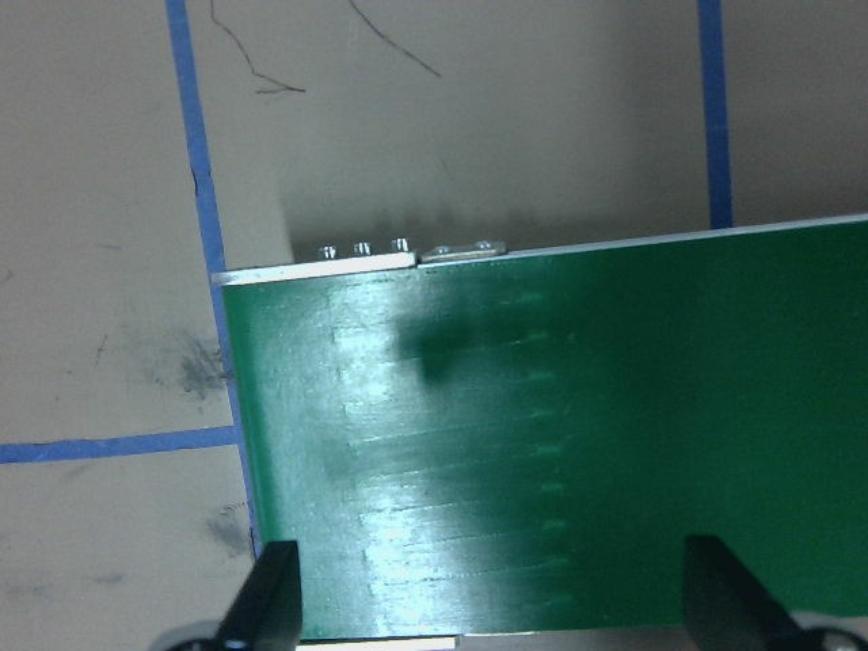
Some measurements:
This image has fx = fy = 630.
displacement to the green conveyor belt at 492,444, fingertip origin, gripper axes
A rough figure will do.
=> 1cm right / 0cm up / 8cm forward.
